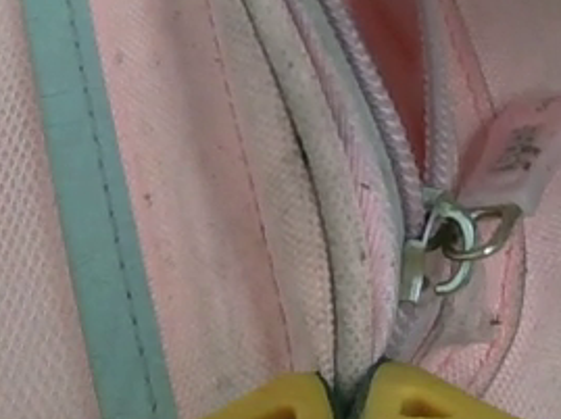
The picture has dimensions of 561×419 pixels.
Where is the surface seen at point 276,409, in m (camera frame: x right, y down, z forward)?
(0.000, 0.020, 0.084)

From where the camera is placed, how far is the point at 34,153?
4.91 inches

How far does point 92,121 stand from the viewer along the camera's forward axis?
12.1 centimetres

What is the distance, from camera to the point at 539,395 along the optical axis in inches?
5.11

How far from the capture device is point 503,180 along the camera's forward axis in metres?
0.125

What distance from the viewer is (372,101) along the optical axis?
4.22 inches

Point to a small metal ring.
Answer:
(445, 238)

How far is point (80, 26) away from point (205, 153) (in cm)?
2.7

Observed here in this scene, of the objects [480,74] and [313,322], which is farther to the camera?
[480,74]

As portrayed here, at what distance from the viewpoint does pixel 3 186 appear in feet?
0.412

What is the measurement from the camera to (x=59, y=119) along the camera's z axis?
121 mm

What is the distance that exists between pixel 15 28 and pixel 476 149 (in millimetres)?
77

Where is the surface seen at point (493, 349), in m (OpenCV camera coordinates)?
(0.033, 0.022, 0.129)

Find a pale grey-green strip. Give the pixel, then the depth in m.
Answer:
(74, 201), 0.120 m

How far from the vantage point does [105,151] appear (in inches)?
4.74

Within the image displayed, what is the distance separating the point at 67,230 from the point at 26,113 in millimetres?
21

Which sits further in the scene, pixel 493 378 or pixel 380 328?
pixel 493 378

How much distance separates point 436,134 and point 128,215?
48 millimetres

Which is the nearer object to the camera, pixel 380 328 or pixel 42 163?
pixel 380 328
